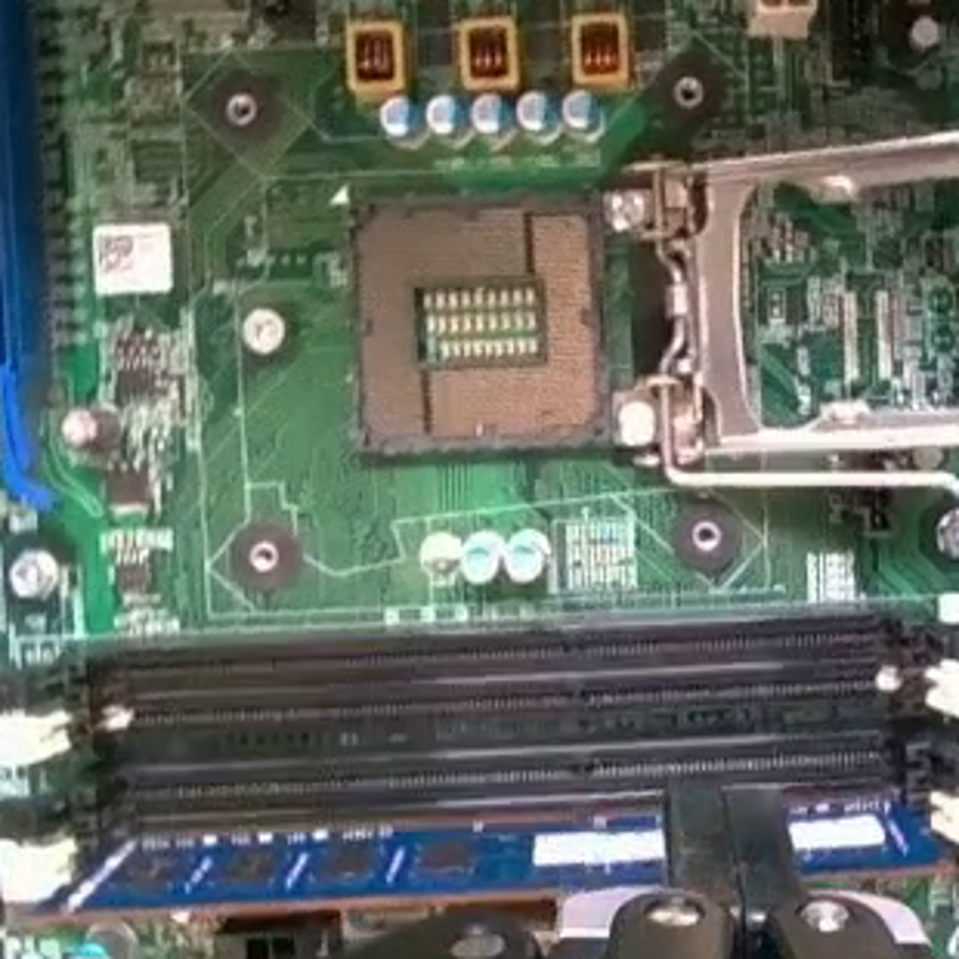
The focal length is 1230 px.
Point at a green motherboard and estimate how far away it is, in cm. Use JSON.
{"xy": [261, 468], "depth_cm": 20.7}
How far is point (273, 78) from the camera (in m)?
0.21
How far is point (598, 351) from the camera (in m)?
0.21
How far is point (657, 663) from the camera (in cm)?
20.5
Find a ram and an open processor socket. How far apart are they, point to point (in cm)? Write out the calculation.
Ram: pixel (419, 861), depth ~ 18.9 cm
Open processor socket: pixel (474, 323), depth ~ 20.7 cm
Offset in the image plane ~ 8.5 cm
Depth offset = 20.7 - 18.9 = 1.8 cm
Total distance = sqrt(offset in the image plane**2 + depth offset**2) = sqrt(8.5**2 + 1.8**2) = 8.7 cm
